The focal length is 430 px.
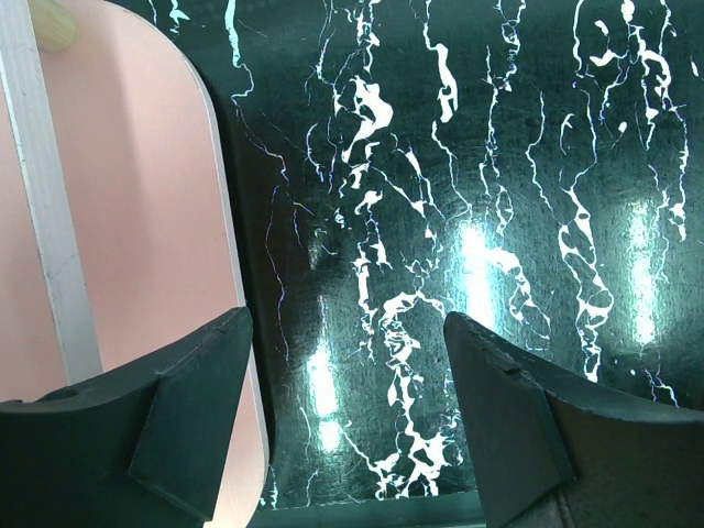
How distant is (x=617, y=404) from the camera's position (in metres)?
0.07

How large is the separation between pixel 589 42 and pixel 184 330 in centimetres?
33.6

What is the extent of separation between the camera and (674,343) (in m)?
0.31

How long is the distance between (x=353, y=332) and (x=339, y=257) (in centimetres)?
5.6

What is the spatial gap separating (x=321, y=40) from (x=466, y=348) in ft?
0.83

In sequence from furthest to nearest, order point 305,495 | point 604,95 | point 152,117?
point 305,495
point 604,95
point 152,117

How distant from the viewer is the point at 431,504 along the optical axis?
0.33m

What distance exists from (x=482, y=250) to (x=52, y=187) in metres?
0.26

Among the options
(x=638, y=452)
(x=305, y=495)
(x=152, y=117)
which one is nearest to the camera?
(x=638, y=452)

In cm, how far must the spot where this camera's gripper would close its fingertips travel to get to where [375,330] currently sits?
16.7

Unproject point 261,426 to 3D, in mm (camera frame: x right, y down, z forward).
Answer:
(-65, 112, 302)

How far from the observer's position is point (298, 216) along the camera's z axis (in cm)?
30.6

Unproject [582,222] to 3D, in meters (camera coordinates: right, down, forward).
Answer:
(0.162, -0.032, 0.301)

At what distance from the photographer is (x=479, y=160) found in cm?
29.9

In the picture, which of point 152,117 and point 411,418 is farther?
point 411,418

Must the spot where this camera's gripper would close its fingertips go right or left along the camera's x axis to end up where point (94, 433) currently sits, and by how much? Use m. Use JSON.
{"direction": "left", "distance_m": 0.035}

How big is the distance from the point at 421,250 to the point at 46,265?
0.763 feet

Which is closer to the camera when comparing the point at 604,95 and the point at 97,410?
the point at 97,410

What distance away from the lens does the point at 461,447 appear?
321mm

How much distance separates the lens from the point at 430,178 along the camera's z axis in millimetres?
301

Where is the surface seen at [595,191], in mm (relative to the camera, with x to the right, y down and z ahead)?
(170, -54, 299)

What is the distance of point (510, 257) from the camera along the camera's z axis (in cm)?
30.5

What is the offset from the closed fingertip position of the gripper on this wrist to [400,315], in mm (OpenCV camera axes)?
(36, 15, 162)

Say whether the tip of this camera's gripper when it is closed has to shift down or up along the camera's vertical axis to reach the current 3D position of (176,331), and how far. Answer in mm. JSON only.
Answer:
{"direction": "down", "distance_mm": 23}

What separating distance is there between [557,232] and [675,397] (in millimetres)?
153

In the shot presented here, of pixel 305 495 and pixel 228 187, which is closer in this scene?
pixel 228 187

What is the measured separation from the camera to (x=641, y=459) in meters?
0.05
